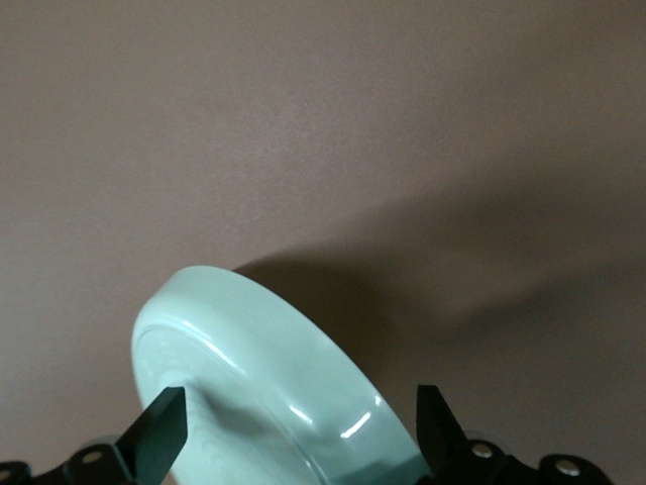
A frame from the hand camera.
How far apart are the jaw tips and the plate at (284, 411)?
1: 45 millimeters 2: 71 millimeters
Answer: 1: 45 millimeters
